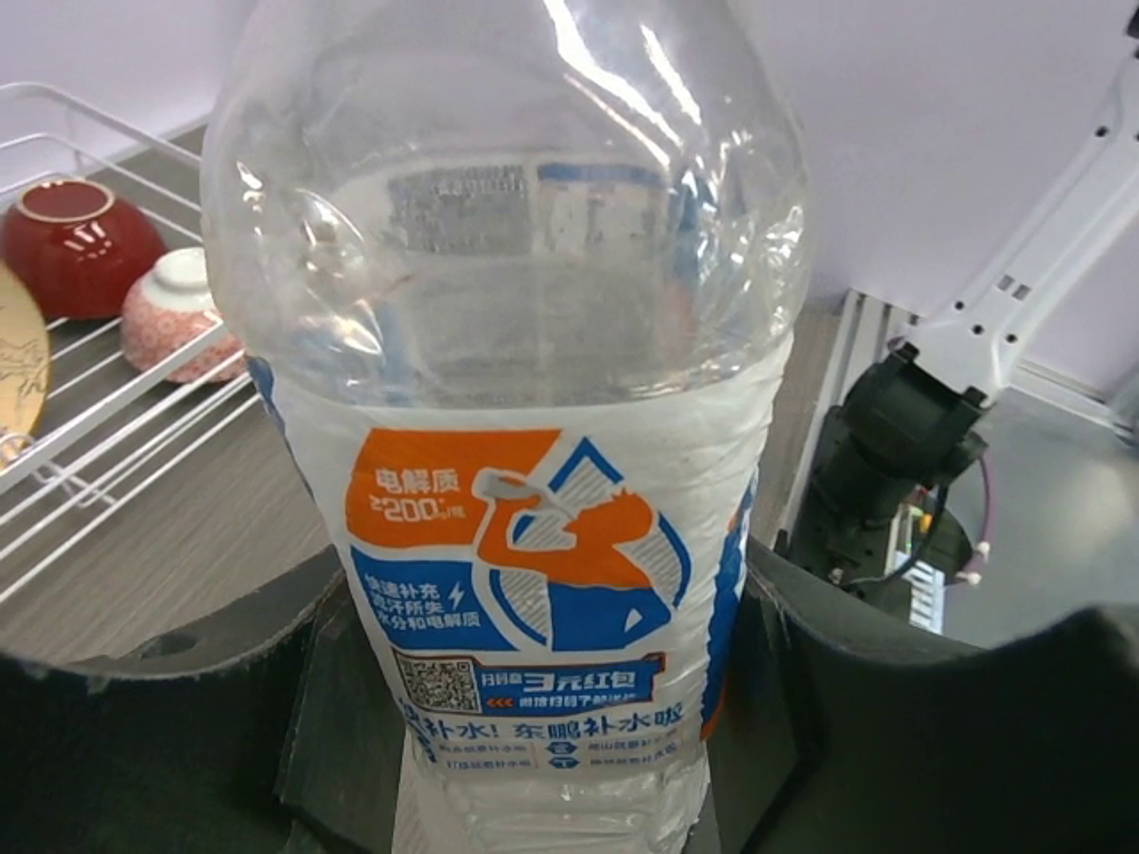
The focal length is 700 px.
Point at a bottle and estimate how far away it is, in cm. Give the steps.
Pixel: (508, 232)
Edges: (278, 426), (766, 426)
Apparent size = 766 - 278 = 488 px
True size ~ 5.3 cm
Distance from the camera = focal length * true size / apparent size = 700 * 5.3 / 488 = 7.6 cm
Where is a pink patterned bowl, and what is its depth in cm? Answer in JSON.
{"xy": [168, 310], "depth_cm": 46.1}
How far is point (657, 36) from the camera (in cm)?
7.3
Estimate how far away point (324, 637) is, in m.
0.085
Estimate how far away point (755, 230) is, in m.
0.076
